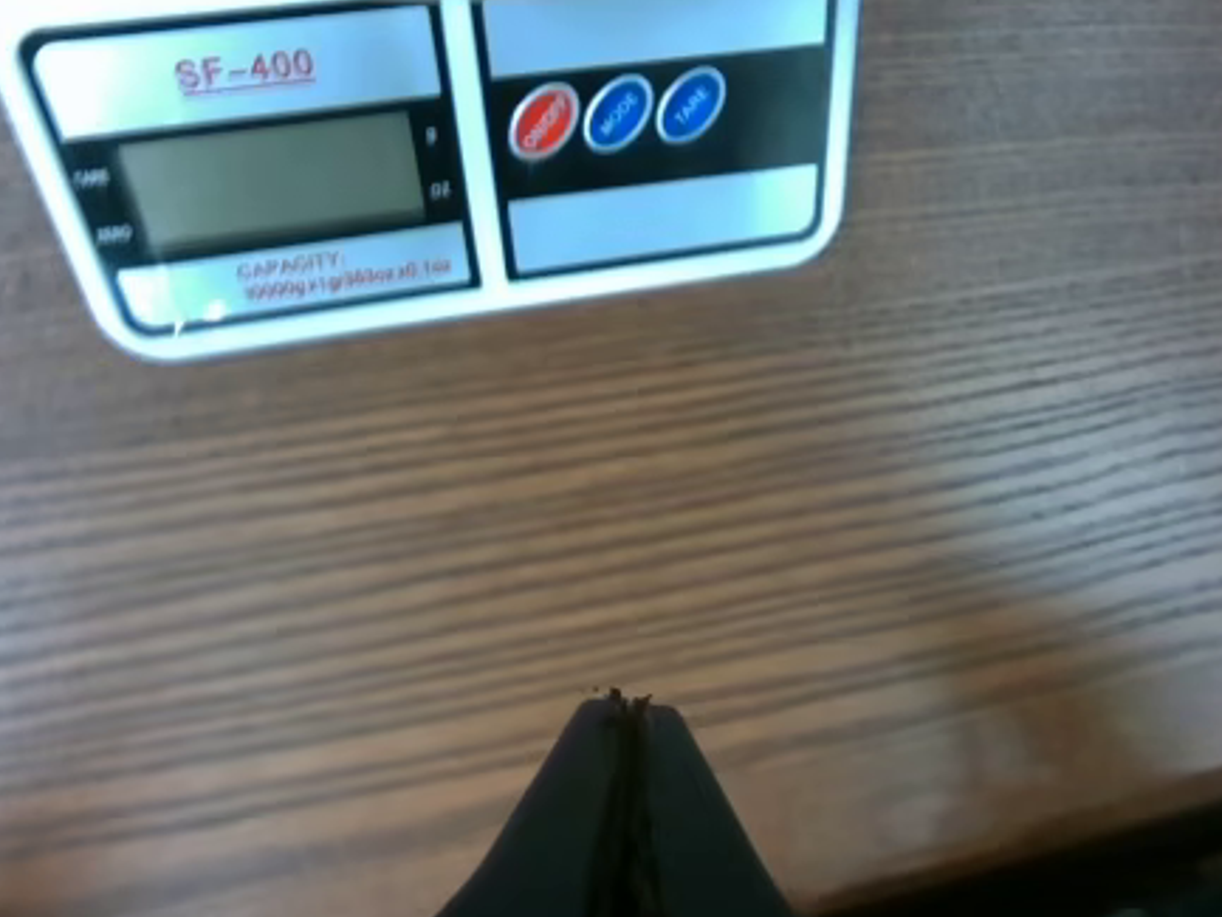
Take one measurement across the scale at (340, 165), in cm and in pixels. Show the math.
Physical size ≈ 15.2 cm
Edge pixels: (18, 138), (848, 138)
Size in pixels = 848 - 18 = 830 px
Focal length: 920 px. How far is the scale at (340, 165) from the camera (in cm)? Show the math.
Distance = focal length · physical size / size in pixels = 920 · 15.2 / 830 = 16.8 cm
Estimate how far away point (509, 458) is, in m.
0.222
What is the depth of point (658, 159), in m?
0.181
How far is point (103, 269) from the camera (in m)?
0.168
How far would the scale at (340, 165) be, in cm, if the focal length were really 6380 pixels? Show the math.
Distance = focal length · physical size / size in pixels = 6380 · 15.2 / 830 = 116.8 cm
